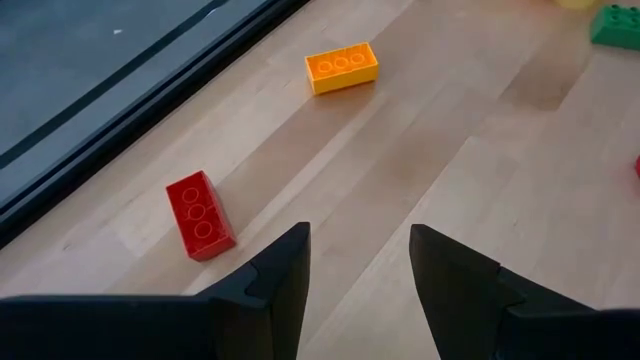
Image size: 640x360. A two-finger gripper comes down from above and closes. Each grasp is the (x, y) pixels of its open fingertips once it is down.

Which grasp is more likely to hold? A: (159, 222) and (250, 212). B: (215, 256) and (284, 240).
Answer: A

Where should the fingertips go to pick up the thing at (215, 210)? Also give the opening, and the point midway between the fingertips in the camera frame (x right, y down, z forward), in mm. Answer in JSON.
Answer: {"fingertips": [[173, 234], [236, 203]], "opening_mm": 55, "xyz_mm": [-95, 29, 262]}

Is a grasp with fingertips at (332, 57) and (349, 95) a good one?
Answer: Yes

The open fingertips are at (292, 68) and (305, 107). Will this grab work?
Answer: No

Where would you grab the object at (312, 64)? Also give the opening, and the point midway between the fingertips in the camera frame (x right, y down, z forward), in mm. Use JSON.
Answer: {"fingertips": [[297, 75], [387, 78]], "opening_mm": 89, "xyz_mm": [19, -105, 320]}

